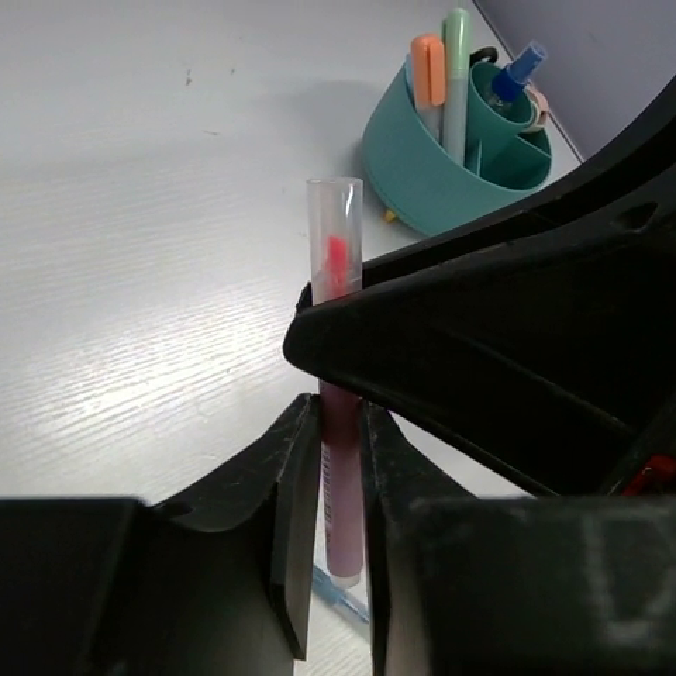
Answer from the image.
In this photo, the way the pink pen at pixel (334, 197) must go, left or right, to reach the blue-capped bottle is right.
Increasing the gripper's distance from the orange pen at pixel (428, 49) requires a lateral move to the left.
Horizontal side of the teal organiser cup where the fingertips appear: left
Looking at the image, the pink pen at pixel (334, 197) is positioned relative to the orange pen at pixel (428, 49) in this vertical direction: down.
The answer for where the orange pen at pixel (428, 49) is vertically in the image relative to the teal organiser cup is up.
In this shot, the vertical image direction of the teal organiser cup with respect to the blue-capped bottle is down.
